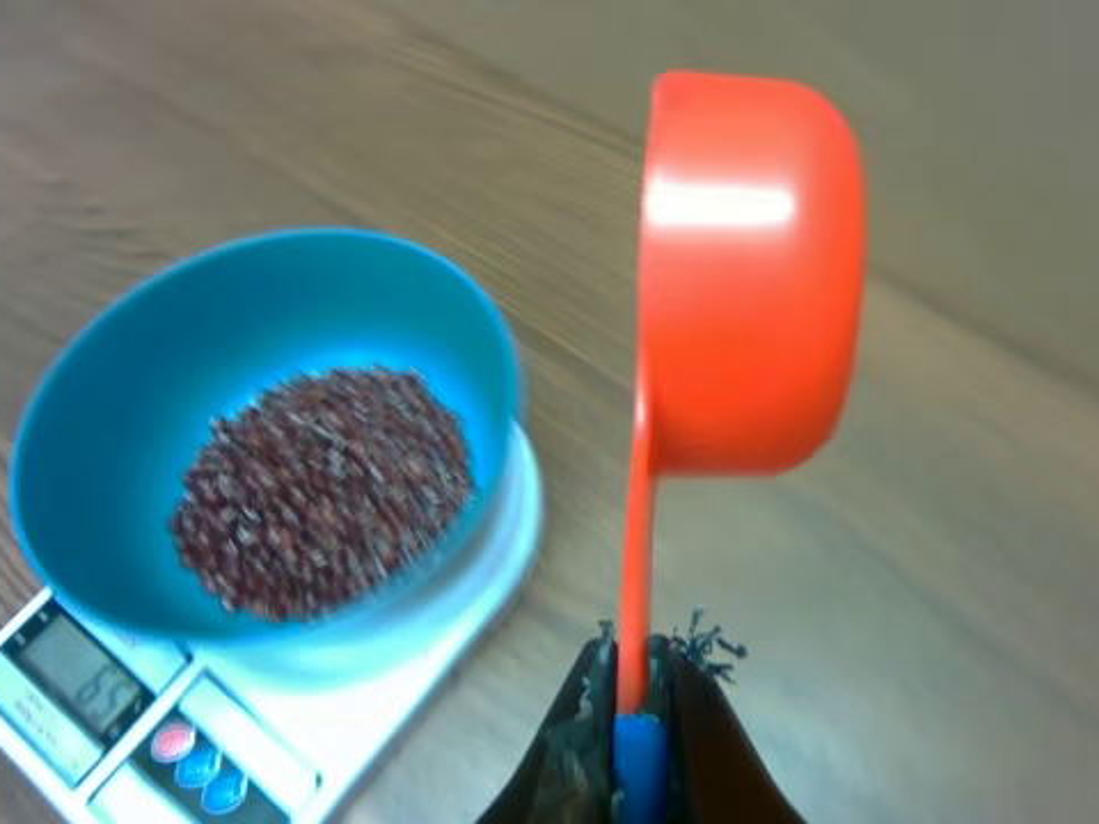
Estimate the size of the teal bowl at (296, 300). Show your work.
Actual size ≈ 16.6 cm
Edges: (10, 477), (521, 397)
Size in the image = √((521 - 10)² + (477 - 397)²) = 517 px
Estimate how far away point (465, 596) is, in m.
0.292
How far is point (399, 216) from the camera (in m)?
0.451
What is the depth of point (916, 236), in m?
0.411
